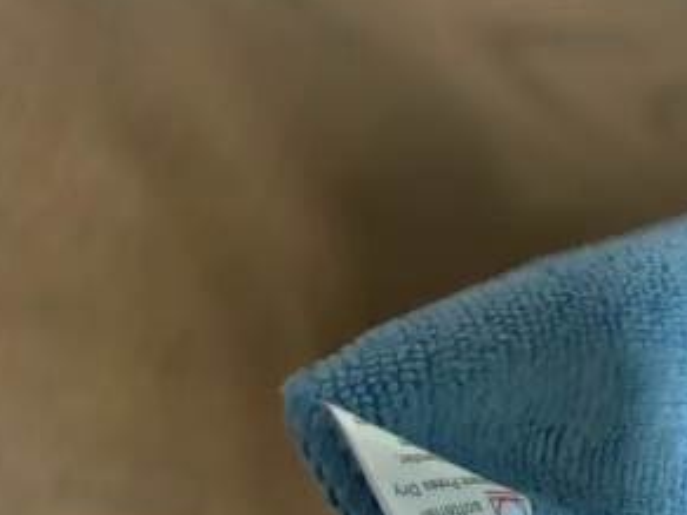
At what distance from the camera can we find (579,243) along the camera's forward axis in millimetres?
332

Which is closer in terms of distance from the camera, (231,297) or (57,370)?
(57,370)

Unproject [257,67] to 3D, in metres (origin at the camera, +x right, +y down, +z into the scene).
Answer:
(-0.032, -0.074, 0.318)

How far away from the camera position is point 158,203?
0.938 ft

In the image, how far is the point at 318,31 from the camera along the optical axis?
0.332m

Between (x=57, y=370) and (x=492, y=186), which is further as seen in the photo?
(x=492, y=186)

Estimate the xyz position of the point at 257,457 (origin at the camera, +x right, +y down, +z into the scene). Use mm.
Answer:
(-28, 68, 263)

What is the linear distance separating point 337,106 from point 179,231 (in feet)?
0.277

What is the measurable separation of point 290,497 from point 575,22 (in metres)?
0.269

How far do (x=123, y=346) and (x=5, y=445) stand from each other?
44 millimetres

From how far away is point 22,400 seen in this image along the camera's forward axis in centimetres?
25.1

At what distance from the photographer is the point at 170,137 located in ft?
0.973

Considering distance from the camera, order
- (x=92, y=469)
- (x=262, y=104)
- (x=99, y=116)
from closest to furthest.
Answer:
1. (x=92, y=469)
2. (x=99, y=116)
3. (x=262, y=104)

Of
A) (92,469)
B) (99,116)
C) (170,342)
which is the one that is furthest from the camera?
(99,116)

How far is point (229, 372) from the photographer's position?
27.1 centimetres

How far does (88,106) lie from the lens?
292 millimetres

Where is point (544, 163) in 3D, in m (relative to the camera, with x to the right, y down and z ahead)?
(0.092, -0.043, 0.343)

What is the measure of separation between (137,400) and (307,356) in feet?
0.190

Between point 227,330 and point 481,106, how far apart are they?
15.3cm

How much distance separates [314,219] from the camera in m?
0.301

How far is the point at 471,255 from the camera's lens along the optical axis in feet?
1.032

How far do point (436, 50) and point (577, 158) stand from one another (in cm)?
8.1
